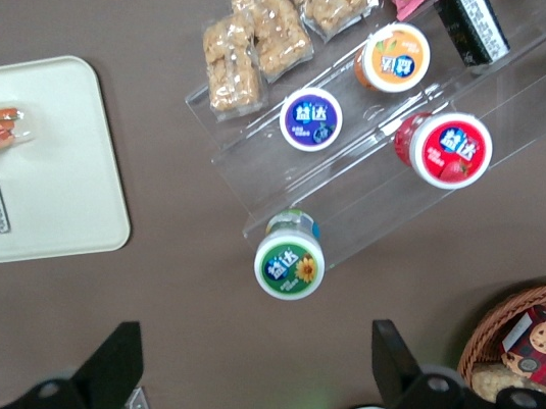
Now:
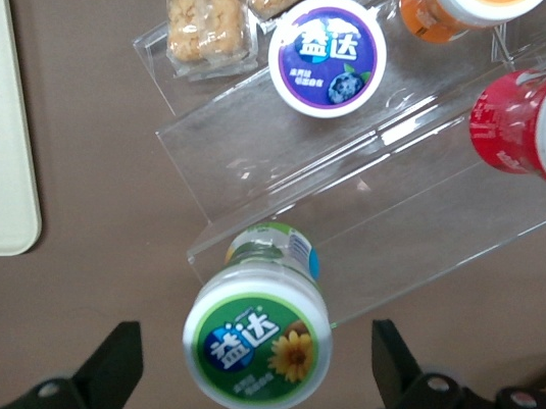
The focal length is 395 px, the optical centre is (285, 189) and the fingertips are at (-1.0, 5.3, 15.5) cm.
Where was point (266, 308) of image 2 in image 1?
[292, 248]
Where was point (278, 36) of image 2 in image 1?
[283, 110]
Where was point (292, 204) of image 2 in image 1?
[301, 198]
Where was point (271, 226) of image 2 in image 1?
[290, 212]
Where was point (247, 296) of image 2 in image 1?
[282, 244]
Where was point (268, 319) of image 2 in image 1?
[293, 253]
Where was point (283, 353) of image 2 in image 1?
[301, 268]
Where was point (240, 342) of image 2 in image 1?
[281, 265]
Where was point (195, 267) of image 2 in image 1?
[248, 239]
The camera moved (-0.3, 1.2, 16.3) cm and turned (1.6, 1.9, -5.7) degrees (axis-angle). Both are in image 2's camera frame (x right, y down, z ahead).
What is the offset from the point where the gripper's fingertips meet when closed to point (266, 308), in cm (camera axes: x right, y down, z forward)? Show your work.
In image 1: (292, 248)
Lens distortion: small
With the camera's turn undone = (292, 248) rotated by (-1.6, -1.9, 5.7) degrees = (272, 259)
Shift in y = 259 − 308 = -49 px
Pixels from centre = 259 − 189 = 70 px
Depth = (focal length × move down − pixels from centre × move ahead) / shift = (395 × 1.2 − 70 × 16.3) / (-49) = (474 − 1141) / (-49) = -667 / (-49) = 13.6 cm
Right of the camera = (x − centre x) × depth / focal length = (266 − 285) × 13.6 / 395 = -0.7 cm
Down from the camera = (y − centre y) × depth / focal length = (308 − 189) × 13.6 / 395 = 4.1 cm
Offset = (right, down, depth) − fingertips = (-0.7, 4.1, 13.6) − (-1.0, 5.3, 15.5) = (0.3, -1.2, -1.9) cm
Would closing now pinch that exact spot? maybe
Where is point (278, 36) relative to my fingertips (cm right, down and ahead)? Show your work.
In image 1: (283, 110)
Lens distortion: small
With the camera's turn undone = (283, 110) rotated by (-1.6, -1.9, 5.7) degrees = (277, 121)
Shift in y = 121 − 36 = 85 px
Pixels from centre = 121 − 189 = -68 px
Depth = (focal length × move down − pixels from centre × move ahead) / shift = (395 × 1.2 − (-68) × 16.3) / 85 = (474 − (-1108.4)) / 85 = 1582.4 / 85 = 18.6 cm
Right of the camera = (x − centre x) × depth / focal length = (278 − 285) × 18.6 / 395 = -0.3 cm
Down from the camera = (y − centre y) × depth / focal length = (36 − 189) × 18.6 / 395 = -7.2 cm
Offset = (right, down, depth) − fingertips = (-0.3, -7.2, 18.6) − (-1.0, 5.3, 15.5) = (0.7, -12.5, 3.1) cm
Would closing now pinch that exact spot? no
